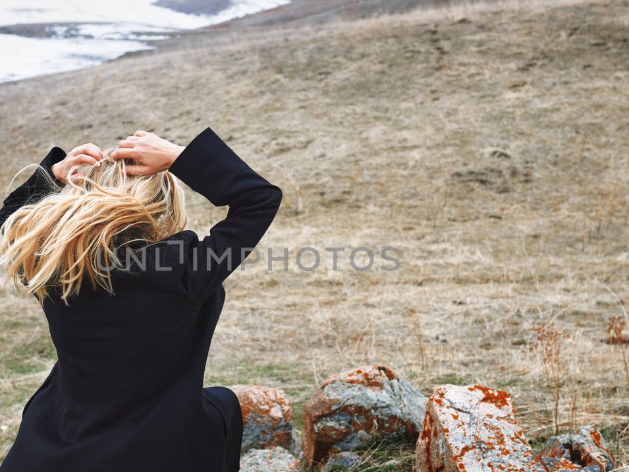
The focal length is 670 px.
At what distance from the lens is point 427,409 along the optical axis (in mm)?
3043

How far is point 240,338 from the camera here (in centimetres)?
659

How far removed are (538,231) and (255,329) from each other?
16.2 ft

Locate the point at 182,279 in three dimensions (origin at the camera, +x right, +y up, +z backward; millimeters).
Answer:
(-388, -126, -1916)

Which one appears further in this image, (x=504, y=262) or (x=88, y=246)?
(x=504, y=262)

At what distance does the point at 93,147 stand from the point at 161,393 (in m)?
0.85

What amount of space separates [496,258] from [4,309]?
20.4 ft

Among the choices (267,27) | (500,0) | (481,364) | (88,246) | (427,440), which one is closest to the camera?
(88,246)

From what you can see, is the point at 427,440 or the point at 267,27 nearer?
the point at 427,440

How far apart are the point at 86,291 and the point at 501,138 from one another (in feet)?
40.1

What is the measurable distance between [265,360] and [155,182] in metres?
4.09

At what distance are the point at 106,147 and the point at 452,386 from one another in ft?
44.5

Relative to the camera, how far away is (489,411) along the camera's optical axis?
2917 mm

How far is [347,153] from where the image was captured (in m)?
13.5

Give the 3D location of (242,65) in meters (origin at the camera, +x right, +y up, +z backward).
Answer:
(-2.08, 4.83, -18.93)

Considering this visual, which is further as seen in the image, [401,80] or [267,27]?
[267,27]

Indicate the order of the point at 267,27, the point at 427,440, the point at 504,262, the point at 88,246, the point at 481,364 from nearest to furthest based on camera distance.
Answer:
the point at 88,246, the point at 427,440, the point at 481,364, the point at 504,262, the point at 267,27

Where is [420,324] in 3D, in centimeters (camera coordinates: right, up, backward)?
(101, -85, -656)

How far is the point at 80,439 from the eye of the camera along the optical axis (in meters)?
1.88

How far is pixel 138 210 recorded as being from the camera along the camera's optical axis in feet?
6.39

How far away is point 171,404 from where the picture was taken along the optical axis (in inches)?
77.0

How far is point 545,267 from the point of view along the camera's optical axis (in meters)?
8.45

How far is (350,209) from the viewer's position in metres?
11.4
